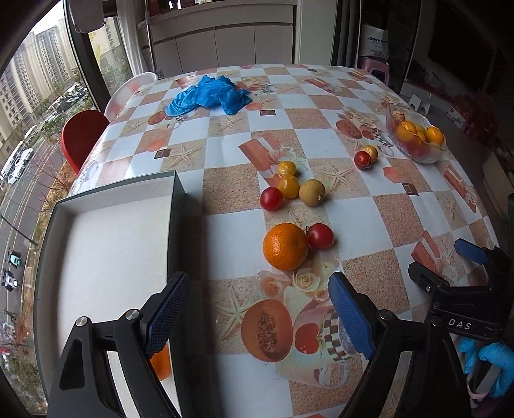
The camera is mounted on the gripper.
Given the yellow fruit at (288, 185) and the round yellow-orange fruit at (284, 244), the object that is smaller in reality is the yellow fruit.
toward the round yellow-orange fruit at (284, 244), the camera-relative depth direction for the blue plastic bag at (211, 92): closer
Compared with the blue plastic bag at (211, 92), the red tomato at (272, 198) is, in distance from the camera, closer.
the blue plastic bag at (211, 92) is the destination; in depth from the camera, the yellow fruit at (288, 185) goes farther
Along the image's vertical axis, the blue plastic bag at (211, 92) is displaced from the round yellow-orange fruit at (284, 244) in this direction: up.
